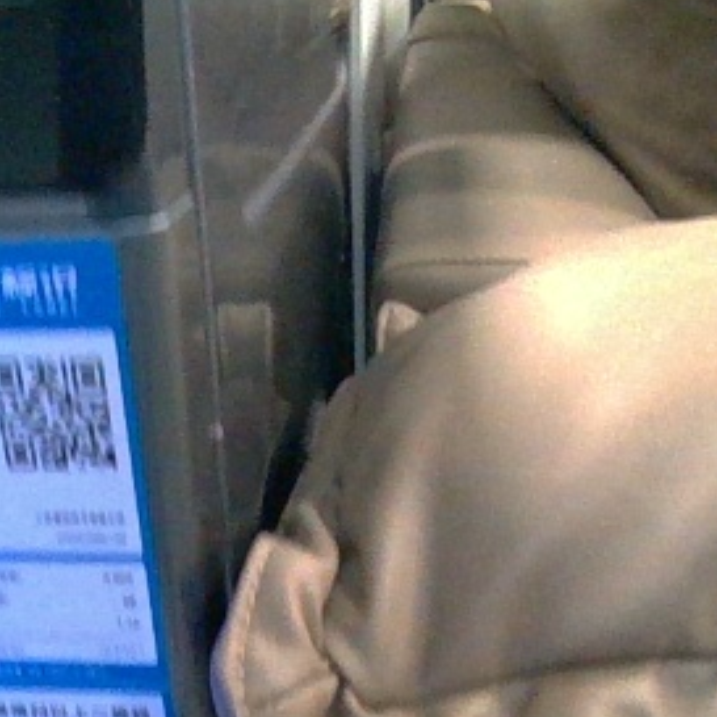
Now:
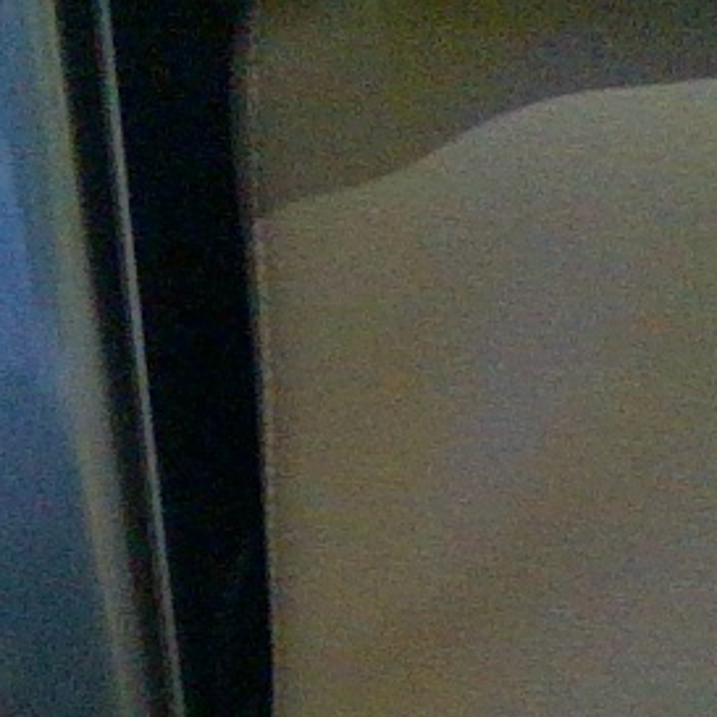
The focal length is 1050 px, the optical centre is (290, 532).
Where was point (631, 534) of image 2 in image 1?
out of view
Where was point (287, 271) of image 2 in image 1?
out of view
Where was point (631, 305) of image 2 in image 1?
out of view
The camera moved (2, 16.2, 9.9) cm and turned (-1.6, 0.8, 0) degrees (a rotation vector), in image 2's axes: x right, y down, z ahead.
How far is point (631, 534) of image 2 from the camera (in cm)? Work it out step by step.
Match in image 1: out of view, so can't triangulate
Estimated depth: about 25.2 cm
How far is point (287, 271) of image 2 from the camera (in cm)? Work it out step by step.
Match in image 1: out of view, so can't triangulate
Estimated depth: about 23.0 cm
